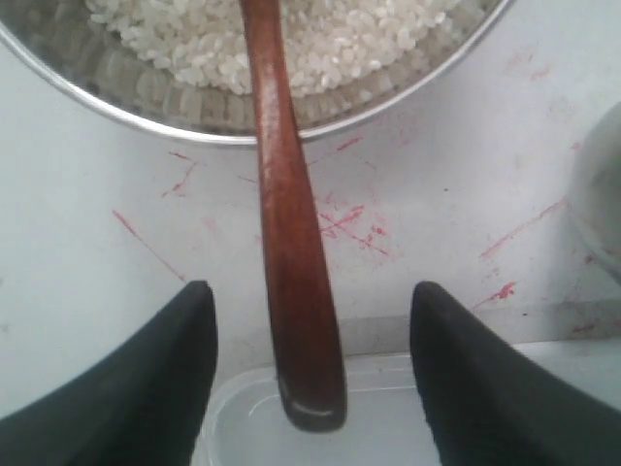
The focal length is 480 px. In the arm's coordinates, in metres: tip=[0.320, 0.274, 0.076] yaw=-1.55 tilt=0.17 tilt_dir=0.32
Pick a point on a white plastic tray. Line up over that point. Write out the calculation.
White plastic tray: pixel (246, 431)
Where the gripper would land: (307, 338)
Gap right in the image ≈ -0.026 m
Gap up in the image ≈ -0.074 m
Image right, in the arm's axes = (cos(yaw), sin(yaw)) = (cos(-1.55), sin(-1.55)) = (0.021, -1.000)
Image up, in the arm's axes = (-sin(yaw), cos(yaw)) = (1.000, 0.021)
Move = gap right * image right + gap up * image up = -0.026 * (0.021, -1.000) + (-0.074) * (1.000, 0.021) = (-0.075, 0.024) m
Goal = tip + move = (0.320, 0.274) + (-0.075, 0.024) = (0.245, 0.298) m
Length of the move = sqrt((-0.075)^2 + 0.024^2) = 0.079 m
Lined up before the move (within 0.02 m)? 0.079 >= 0.02, so no
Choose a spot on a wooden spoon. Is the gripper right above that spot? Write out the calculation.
Wooden spoon: pixel (305, 327)
Where the gripper would land: (307, 338)
Gap right in the image ≈ 0.000 m
Gap up in the image ≈ 0.011 m
Image right, in the arm's axes = (cos(yaw), sin(yaw)) = (cos(-1.55), sin(-1.55)) = (0.021, -1.000)
Image up, in the arm's axes = (-sin(yaw), cos(yaw)) = (1.000, 0.021)
Move = gap right * image right + gap up * image up = 0.000 * (0.021, -1.000) + 0.011 * (1.000, 0.021) = (0.011, 0.000) m
Goal = tip + move = (0.320, 0.274) + (0.011, 0.000) = (0.331, 0.274) m
Length of the move = sqrt(0.011^2 + 0.000^2) = 0.011 m
Lined up (within 0.02 m)? 0.011 < 0.02, so yes
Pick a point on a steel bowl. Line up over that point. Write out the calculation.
Steel bowl: pixel (82, 58)
Where the gripper would land: (307, 338)
Gap right in the image ≈ -0.056 m
Gap up in the image ≈ 0.066 m
Image right, in the arm's axes = (cos(yaw), sin(yaw)) = (cos(-1.55), sin(-1.55)) = (0.021, -1.000)
Image up, in the arm's axes = (-sin(yaw), cos(yaw)) = (1.000, 0.021)
Move = gap right * image right + gap up * image up = -0.056 * (0.021, -1.000) + 0.066 * (1.000, 0.021) = (0.065, 0.057) m
Goal = tip + move = (0.320, 0.274) + (0.065, 0.057) = (0.385, 0.331) m
Length of the move = sqrt(0.065^2 + 0.057^2) = 0.086 m
Lined up before the move (within 0.02 m)? 0.086 >= 0.02, so no
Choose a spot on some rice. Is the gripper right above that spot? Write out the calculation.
Rice: pixel (210, 60)
Where the gripper would land: (307, 338)
Gap right in the image ≈ -0.029 m
Gap up in the image ≈ 0.069 m
Image right, in the arm's axes = (cos(yaw), sin(yaw)) = (cos(-1.55), sin(-1.55)) = (0.021, -1.000)
Image up, in the arm's axes = (-sin(yaw), cos(yaw)) = (1.000, 0.021)
Move = gap right * image right + gap up * image up = -0.029 * (0.021, -1.000) + 0.069 * (1.000, 0.021) = (0.068, 0.030) m
Goal = tip + move = (0.320, 0.274) + (0.068, 0.030) = (0.388, 0.304) m
Length of the move = sqrt(0.068^2 + 0.030^2) = 0.074 m
Lined up (within 0.02 m)? 0.074 >= 0.02, so no
